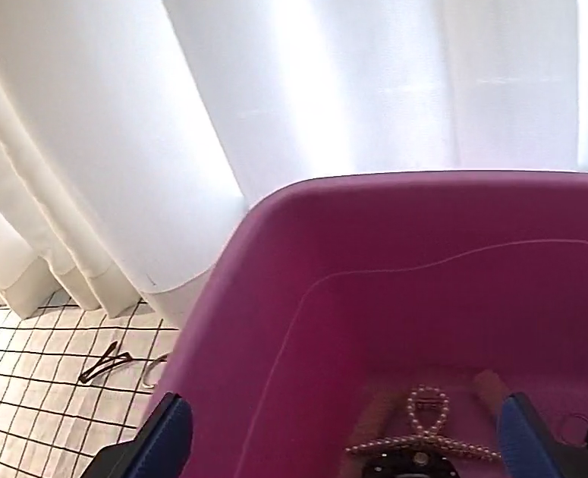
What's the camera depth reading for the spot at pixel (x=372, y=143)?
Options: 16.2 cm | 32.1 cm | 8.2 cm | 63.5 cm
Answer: 32.1 cm
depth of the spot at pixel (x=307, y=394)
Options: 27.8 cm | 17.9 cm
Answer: 27.8 cm
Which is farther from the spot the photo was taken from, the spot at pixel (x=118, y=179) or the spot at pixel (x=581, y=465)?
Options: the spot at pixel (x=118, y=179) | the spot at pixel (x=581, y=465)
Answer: the spot at pixel (x=118, y=179)
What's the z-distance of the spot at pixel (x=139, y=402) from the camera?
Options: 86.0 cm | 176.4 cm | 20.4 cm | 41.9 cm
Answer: 41.9 cm
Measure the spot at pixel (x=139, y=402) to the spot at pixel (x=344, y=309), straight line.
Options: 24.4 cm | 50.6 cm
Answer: 24.4 cm
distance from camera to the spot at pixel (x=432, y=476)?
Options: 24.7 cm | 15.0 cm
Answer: 24.7 cm
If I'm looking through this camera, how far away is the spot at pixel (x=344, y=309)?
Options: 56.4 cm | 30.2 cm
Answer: 30.2 cm
